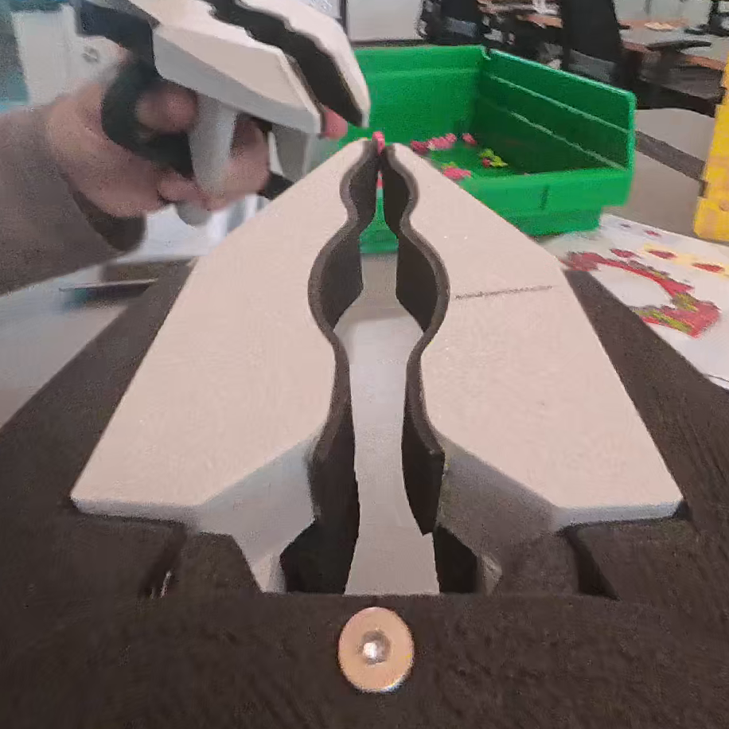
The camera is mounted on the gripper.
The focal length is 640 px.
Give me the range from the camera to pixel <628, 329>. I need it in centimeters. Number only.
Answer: 8.6
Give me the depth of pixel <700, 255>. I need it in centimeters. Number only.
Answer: 42.2
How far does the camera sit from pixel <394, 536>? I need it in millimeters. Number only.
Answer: 248
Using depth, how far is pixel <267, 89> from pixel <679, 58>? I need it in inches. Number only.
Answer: 100.2
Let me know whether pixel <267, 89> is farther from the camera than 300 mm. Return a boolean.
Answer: False
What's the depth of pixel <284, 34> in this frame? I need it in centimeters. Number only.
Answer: 18.6
